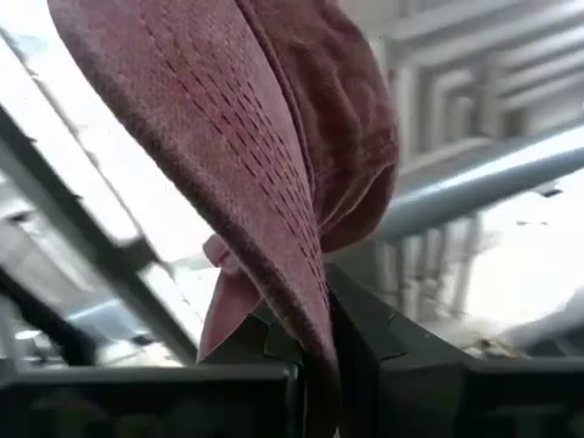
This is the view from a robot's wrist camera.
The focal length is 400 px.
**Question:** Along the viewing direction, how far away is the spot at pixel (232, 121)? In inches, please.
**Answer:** 3.0 inches.

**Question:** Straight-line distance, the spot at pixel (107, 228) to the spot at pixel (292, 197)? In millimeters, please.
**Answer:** 1209 millimeters.

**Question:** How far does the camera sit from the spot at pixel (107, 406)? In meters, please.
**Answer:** 0.033 meters.

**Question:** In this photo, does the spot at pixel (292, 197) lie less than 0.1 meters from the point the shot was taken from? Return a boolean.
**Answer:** True

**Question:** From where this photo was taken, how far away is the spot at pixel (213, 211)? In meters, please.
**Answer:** 0.066 meters.

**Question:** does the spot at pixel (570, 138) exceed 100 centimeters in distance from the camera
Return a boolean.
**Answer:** True

